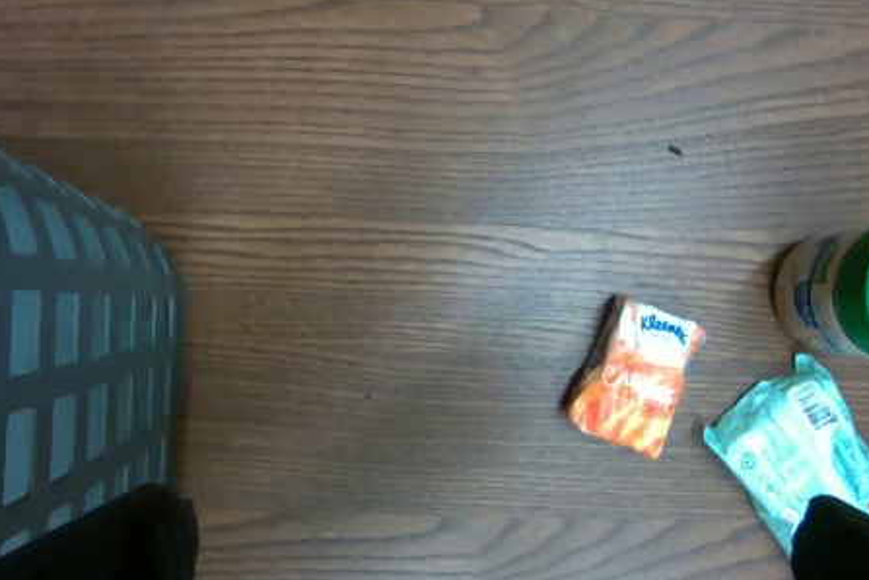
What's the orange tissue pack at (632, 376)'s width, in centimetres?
Close to 5.1 centimetres.
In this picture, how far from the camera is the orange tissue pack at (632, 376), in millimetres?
Somewhere near 325 millimetres.
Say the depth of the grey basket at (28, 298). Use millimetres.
About 193 millimetres from the camera.
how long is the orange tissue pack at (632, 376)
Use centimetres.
Roughly 7.2 centimetres.
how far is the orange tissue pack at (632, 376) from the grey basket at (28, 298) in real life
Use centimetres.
They're about 25.6 centimetres apart.
